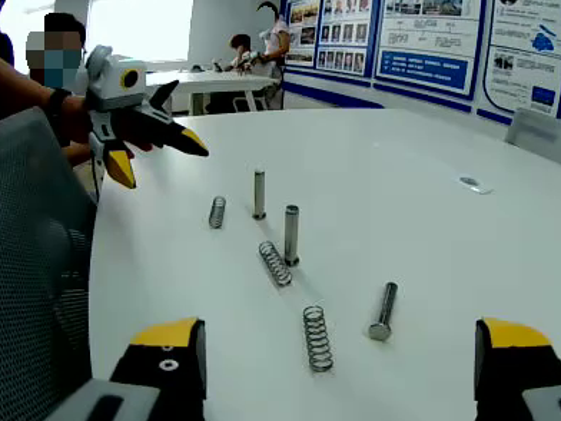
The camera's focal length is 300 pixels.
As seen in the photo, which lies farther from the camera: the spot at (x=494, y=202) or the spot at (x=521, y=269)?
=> the spot at (x=494, y=202)
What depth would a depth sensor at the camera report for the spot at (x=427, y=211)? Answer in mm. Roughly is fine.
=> 381 millimeters
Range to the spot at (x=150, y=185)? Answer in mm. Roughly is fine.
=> 431 millimeters
